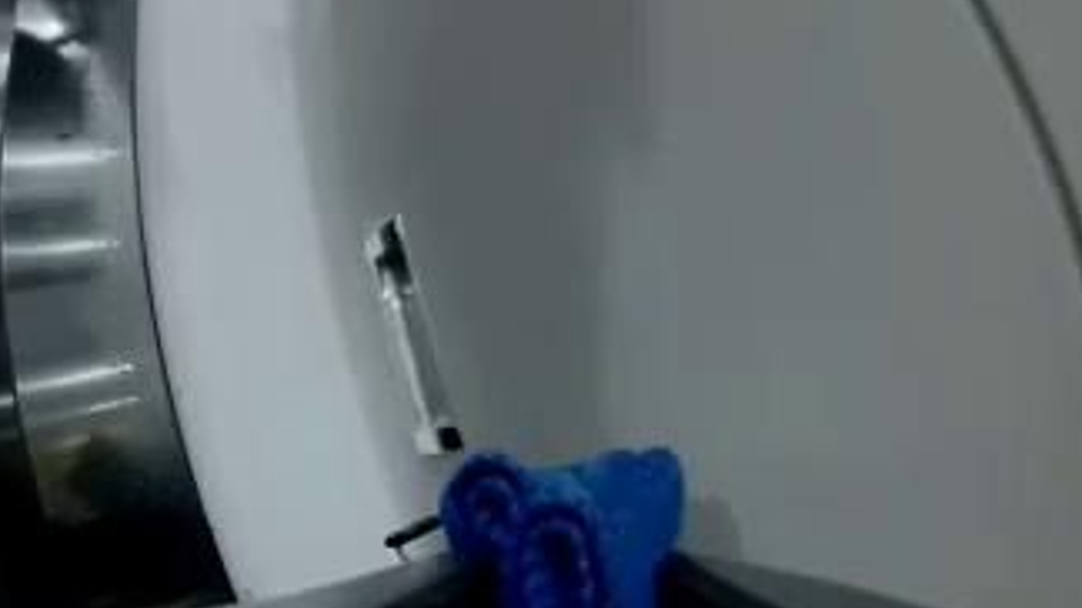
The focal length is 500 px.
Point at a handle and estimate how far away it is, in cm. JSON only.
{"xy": [432, 429], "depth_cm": 21.9}
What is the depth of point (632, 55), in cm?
12.4
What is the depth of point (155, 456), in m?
0.200
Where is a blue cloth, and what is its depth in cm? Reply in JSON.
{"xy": [576, 542], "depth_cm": 9.1}
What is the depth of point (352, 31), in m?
0.234
